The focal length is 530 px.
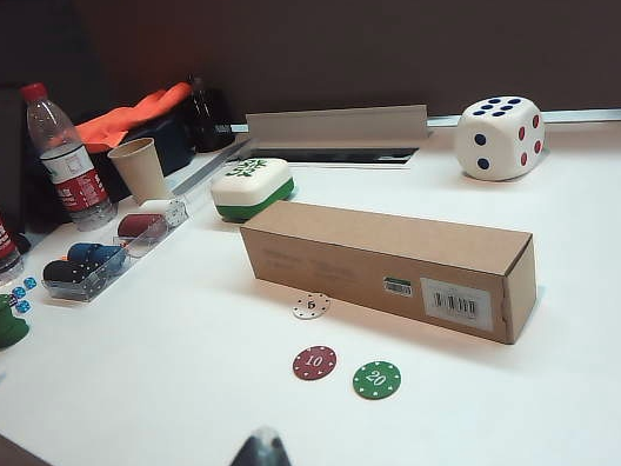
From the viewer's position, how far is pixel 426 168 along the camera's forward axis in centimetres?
73.8

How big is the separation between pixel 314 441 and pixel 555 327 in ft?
0.693

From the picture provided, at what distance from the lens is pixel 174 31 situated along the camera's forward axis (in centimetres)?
103.4

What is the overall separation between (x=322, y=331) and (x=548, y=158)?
0.389 metres

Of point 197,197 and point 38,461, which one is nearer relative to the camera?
point 38,461

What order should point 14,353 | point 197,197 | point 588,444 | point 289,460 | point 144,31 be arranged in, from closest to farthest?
point 588,444
point 289,460
point 14,353
point 197,197
point 144,31

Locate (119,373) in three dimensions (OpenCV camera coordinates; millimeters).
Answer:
(-184, 136, 520)

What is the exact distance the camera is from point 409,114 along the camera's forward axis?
82.9cm

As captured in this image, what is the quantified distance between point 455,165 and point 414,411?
41.8cm

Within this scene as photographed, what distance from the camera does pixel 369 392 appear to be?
41.8 centimetres

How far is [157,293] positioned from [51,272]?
149 mm

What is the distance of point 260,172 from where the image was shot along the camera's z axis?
2.357 ft

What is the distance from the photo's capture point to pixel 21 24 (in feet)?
9.516

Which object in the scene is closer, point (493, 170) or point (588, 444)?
point (588, 444)

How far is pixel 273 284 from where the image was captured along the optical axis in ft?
1.922

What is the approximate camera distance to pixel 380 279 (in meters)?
0.480

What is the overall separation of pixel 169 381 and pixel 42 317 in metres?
0.254

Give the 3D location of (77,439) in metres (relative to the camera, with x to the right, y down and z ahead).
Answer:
(-0.197, 0.174, 0.456)

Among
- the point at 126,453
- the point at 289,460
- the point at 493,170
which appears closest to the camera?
the point at 289,460

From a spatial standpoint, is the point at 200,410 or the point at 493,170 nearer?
the point at 200,410

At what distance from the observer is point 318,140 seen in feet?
3.088

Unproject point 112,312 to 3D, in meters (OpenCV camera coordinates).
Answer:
(-0.228, 0.091, 0.619)

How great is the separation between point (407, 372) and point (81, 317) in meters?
0.398
